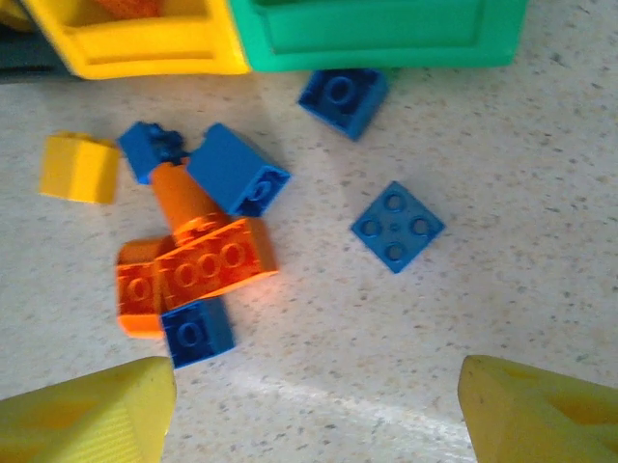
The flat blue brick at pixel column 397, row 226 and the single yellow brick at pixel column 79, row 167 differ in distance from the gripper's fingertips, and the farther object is the single yellow brick.
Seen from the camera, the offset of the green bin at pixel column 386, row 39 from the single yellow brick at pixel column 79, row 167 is 17.6 cm to the right, 4.1 cm up and 7.4 cm back.
